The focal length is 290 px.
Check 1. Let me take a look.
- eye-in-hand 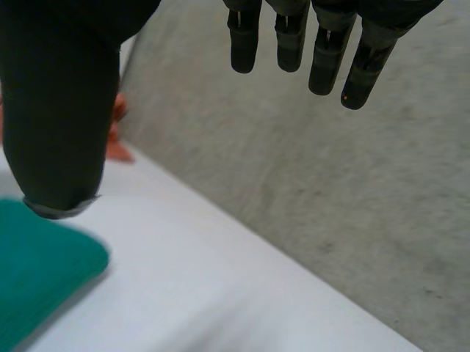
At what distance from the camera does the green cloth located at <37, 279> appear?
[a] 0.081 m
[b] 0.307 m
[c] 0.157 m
b

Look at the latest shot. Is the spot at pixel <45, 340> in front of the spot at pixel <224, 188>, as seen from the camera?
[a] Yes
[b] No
a

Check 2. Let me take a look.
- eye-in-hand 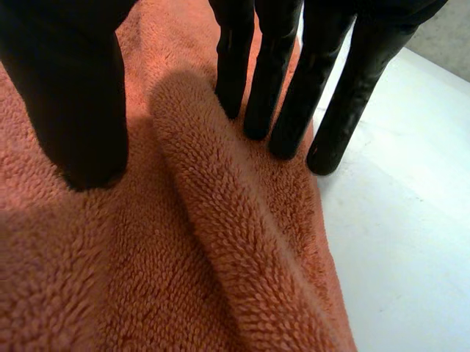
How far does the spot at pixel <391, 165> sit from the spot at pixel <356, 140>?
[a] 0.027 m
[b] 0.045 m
a

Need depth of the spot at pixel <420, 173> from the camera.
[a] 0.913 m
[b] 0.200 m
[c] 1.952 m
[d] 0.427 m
b

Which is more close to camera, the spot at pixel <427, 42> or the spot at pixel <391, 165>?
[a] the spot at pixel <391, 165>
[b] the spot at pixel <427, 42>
a

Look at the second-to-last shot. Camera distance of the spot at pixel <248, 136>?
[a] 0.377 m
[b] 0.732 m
b

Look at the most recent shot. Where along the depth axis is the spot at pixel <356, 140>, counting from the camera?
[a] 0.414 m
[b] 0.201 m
b

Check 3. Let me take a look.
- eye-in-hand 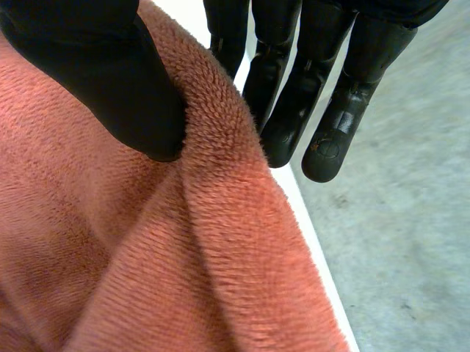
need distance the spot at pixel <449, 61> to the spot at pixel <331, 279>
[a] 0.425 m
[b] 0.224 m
a

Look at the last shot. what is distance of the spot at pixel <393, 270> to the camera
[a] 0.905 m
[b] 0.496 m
b

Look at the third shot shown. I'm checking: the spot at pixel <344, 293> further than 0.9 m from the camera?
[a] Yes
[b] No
b

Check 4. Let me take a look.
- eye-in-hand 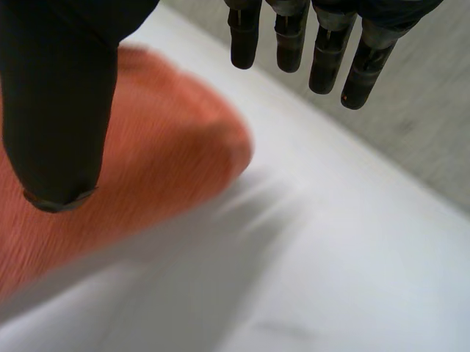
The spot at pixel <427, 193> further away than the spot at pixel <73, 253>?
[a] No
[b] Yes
b

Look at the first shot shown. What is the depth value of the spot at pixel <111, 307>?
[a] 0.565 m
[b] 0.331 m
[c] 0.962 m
b

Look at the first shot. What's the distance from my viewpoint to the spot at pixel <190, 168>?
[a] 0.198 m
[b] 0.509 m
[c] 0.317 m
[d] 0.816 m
d

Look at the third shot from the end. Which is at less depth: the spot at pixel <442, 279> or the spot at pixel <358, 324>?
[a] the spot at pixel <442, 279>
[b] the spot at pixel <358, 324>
b

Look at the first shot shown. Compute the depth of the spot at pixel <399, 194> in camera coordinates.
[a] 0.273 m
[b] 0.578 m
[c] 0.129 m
b

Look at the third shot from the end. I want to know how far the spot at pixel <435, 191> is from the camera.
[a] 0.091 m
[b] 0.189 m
b

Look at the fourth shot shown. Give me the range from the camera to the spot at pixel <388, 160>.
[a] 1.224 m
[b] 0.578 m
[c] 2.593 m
b

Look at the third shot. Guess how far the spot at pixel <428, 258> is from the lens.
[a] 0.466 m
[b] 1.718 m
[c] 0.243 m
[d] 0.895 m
a

